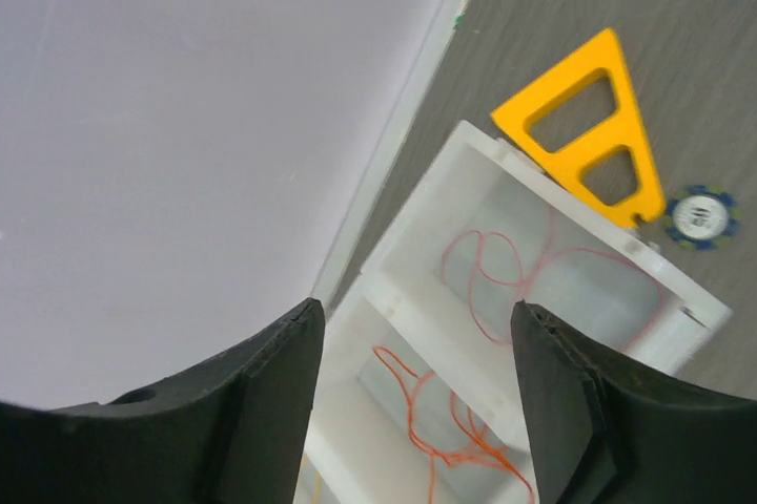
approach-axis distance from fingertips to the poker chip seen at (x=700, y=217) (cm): 11.0
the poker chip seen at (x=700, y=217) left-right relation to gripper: right
